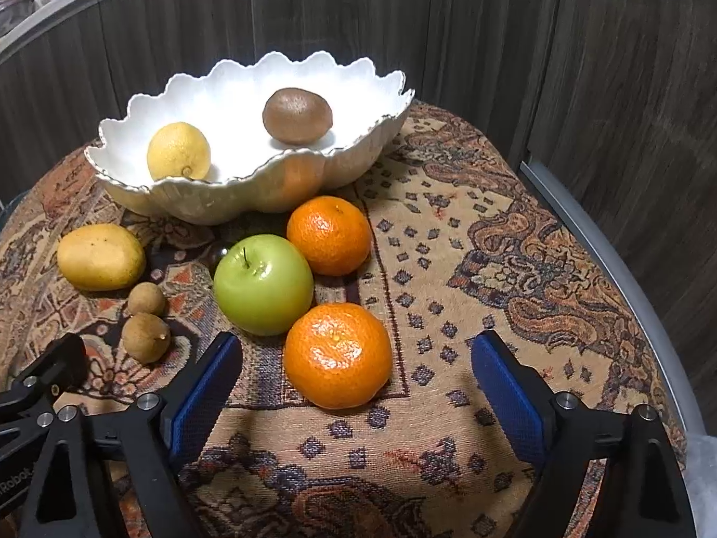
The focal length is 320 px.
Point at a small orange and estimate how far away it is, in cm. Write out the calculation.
Pixel: (338, 350)
Edge pixels: (297, 320), (378, 390)
Size in the image = √((378 - 297)² + (390 - 320)²) = 107 px
True size ≈ 4.2 cm
Distance = focal length · true size / size in the image = 320 · 4.2 / 107 = 12.6 cm
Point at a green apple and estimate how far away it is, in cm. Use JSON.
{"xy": [263, 282], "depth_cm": 13.4}
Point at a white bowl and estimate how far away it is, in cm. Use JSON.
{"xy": [257, 171], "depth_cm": 15.2}
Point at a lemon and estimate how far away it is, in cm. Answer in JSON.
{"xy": [179, 148], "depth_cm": 20.2}
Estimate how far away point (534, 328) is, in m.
0.155
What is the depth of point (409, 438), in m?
0.117
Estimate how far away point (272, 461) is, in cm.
10.9
